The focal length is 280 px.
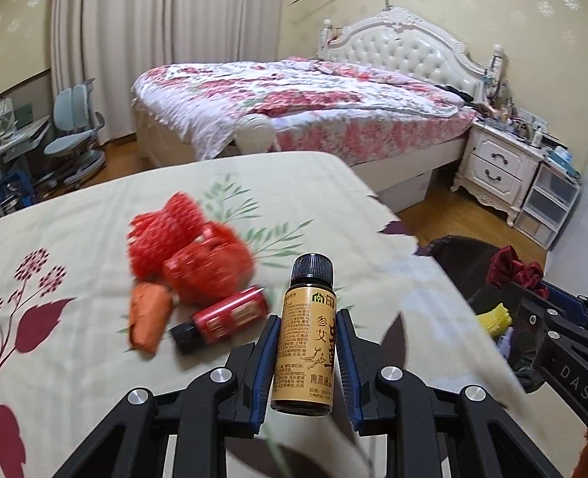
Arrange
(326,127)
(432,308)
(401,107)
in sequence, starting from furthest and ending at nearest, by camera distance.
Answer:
(401,107), (326,127), (432,308)

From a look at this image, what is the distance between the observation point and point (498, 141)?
1.337 m

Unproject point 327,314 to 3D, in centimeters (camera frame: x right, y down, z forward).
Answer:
(1.3, 3.0, 10.7)

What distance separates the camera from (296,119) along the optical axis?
703 millimetres

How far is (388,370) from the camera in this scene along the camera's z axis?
0.073 metres

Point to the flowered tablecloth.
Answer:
(54,239)

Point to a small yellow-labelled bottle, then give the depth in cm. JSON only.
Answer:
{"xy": [306, 347], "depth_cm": 9.7}

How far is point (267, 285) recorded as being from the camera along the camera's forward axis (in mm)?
219

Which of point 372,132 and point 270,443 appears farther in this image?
point 372,132

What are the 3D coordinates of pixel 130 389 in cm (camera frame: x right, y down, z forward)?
(-10.9, 9.6, 14.0)

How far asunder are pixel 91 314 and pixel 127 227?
0.119 metres

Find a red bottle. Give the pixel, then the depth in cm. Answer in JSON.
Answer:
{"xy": [221, 318], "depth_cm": 16.9}

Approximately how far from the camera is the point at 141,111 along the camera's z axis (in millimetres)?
1414

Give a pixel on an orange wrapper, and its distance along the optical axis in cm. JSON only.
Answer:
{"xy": [149, 320], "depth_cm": 16.9}

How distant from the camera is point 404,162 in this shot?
3.806 feet

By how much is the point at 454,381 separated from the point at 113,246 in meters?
0.329

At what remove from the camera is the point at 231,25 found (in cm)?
226.5

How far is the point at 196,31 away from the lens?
2.102 metres

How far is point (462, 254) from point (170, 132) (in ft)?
3.141

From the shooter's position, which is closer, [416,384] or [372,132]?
[416,384]

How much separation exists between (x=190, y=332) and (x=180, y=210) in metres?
0.101
